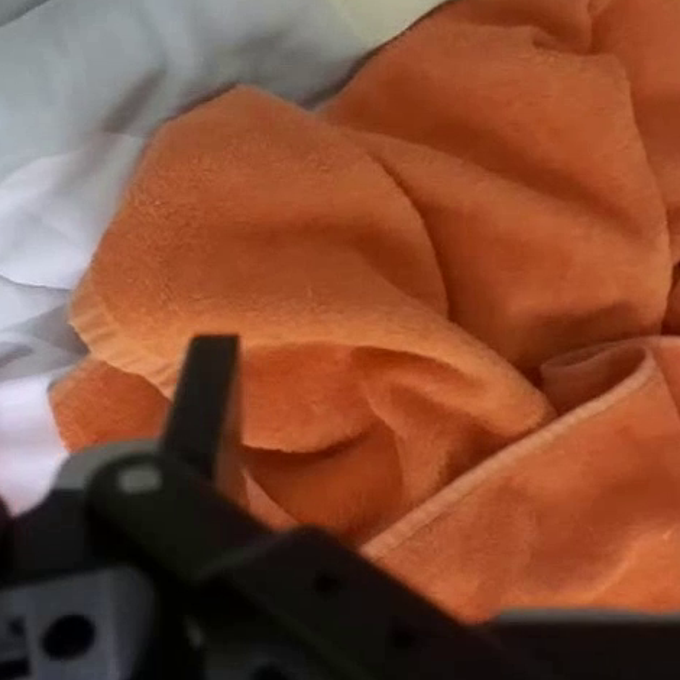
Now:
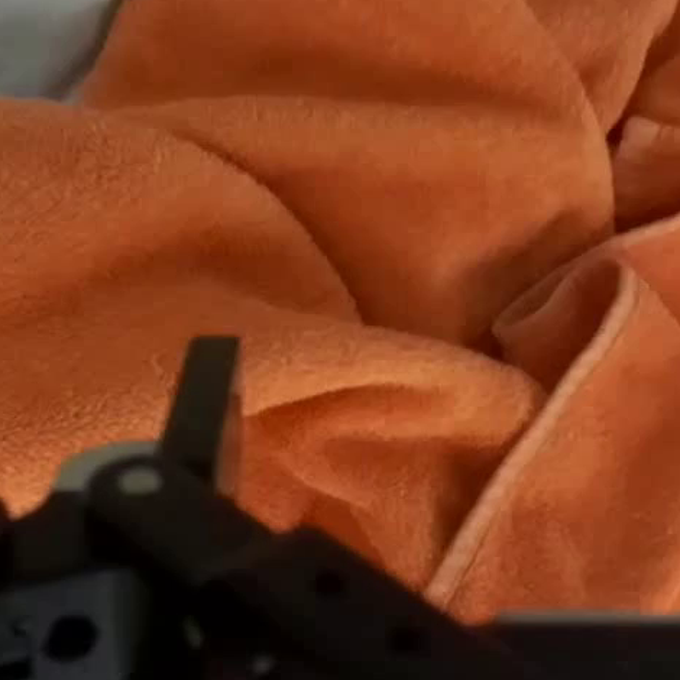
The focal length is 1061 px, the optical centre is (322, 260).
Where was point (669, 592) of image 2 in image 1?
[593, 587]
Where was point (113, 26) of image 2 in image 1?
[358, 73]
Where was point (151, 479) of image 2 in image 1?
on the gripper
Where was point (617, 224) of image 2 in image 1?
[662, 328]
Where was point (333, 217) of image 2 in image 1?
[454, 245]
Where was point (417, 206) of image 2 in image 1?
[513, 258]
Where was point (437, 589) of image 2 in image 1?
[430, 504]
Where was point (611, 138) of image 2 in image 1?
out of view
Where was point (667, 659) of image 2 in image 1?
on the gripper
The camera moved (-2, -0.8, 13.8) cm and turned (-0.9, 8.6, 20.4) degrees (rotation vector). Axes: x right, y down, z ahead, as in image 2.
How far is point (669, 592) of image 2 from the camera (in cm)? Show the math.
In image 1: (593, 587)
Lens distortion: small
Without the rotation = (593, 587) rotated by (0.9, -8.6, -20.4) degrees = (520, 476)
Shift in x = 520 - 669 = -149 px
Pixels from centre = 520 - 322 = 198 px
Depth = (focal length * move right - pixels from centre * move ahead) / shift = (1061 * (-2) - 198 * 13.8) / (-149) = (-2122 - 2732.4) / (-149) = -4854.4 / (-149) = 32.6 cm
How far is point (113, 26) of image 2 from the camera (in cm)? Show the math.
In image 1: (358, 73)
Lens distortion: small
Without the rotation = (358, 73) rotated by (0.9, -8.6, -20.4) degrees = (130, 81)
Shift in y = 81 - 26 = 55 px
Pixels from centre = 81 - 260 = -179 px
Depth = (focal length * move down - pixels from centre * move ahead) / shift = (1061 * (-0.8) - (-179) * 13.8) / 55 = (-848.8 - (-2470.2)) / 55 = 1621.4 / 55 = 29.5 cm
